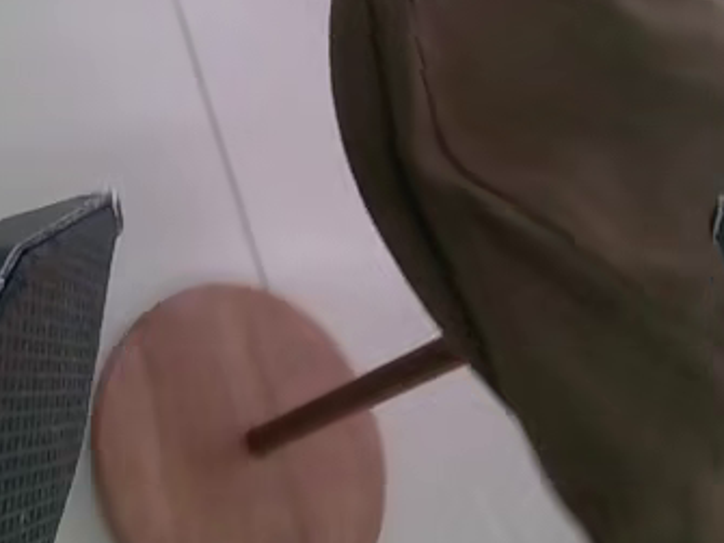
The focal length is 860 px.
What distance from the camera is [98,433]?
30.2cm

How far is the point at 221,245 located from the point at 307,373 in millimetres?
69

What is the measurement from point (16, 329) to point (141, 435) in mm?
254

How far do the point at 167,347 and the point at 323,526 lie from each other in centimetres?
9.6

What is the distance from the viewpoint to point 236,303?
367 millimetres

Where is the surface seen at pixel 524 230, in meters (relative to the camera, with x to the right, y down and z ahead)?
(0.029, -0.008, 0.158)

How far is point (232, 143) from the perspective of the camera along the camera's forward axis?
16.37 inches

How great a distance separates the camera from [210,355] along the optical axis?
1.141 feet

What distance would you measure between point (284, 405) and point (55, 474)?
0.28 meters

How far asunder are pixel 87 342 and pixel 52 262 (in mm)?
18

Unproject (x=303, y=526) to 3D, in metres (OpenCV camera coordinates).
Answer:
(-0.024, 0.100, 0.350)

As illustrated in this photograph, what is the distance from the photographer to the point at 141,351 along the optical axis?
32.5cm

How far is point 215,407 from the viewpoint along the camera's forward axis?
34.0 cm

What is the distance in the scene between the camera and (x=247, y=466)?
0.34 meters

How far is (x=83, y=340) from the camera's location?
3.62 inches

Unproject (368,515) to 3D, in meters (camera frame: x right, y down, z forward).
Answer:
(0.002, 0.102, 0.374)

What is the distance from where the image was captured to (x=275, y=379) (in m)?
0.37
